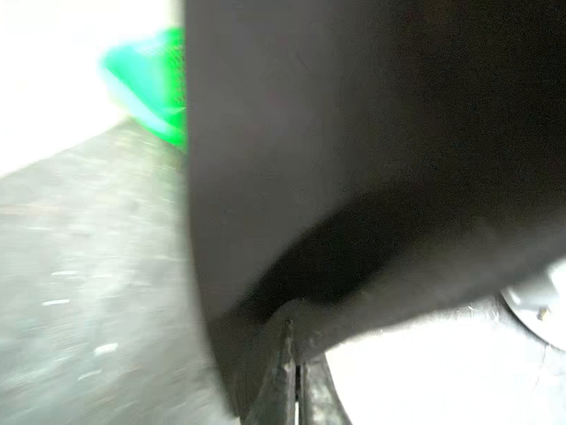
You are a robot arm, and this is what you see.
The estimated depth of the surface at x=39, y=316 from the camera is 0.23 m.
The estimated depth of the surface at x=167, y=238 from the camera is 0.27 m.
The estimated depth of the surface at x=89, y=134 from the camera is 0.38 m.
